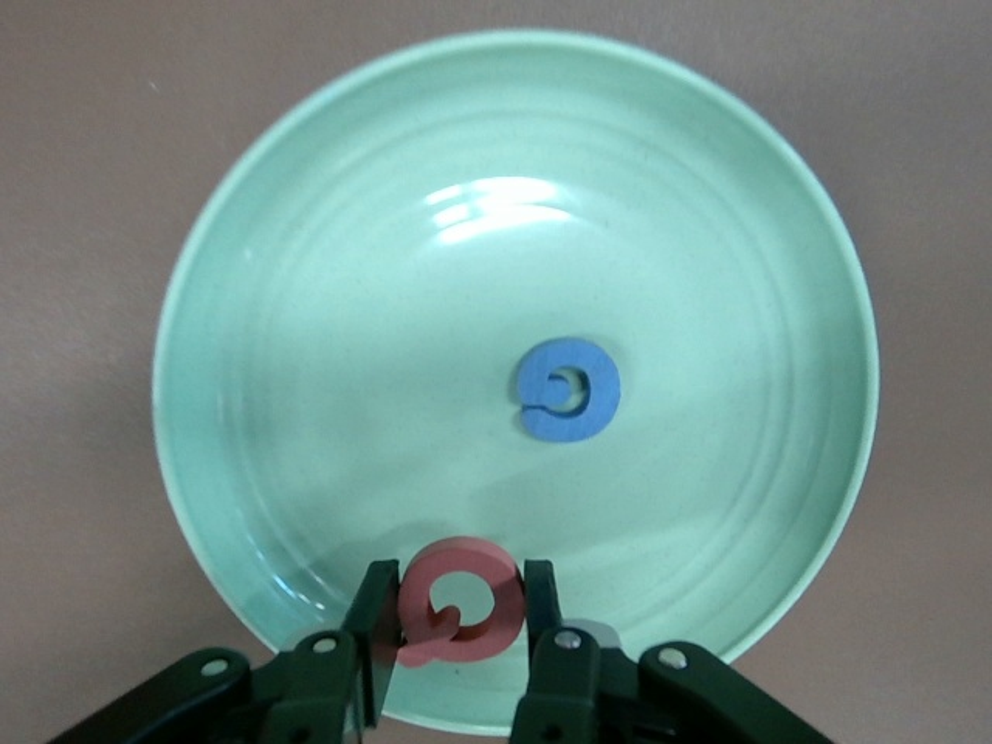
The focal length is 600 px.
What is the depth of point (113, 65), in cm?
16.4
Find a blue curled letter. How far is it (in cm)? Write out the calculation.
Location: (543, 386)
Edge pixels: (568, 338), (568, 440)
Span in the image = 440 - 338 = 102 px
Actual span ≈ 3.0 cm
Depth = focal length · actual span / span in the image = 600 · 3.0 / 102 = 17.6 cm
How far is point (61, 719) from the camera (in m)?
0.20
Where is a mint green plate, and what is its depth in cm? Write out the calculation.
Location: (484, 197)
Edge pixels: (160, 333), (874, 351)
Span in the image = √((874 - 160)² + (351 - 333)²) = 714 px
Actual span ≈ 19.0 cm
Depth = focal length · actual span / span in the image = 600 · 19.0 / 714 = 16.0 cm
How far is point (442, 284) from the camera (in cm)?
17.6
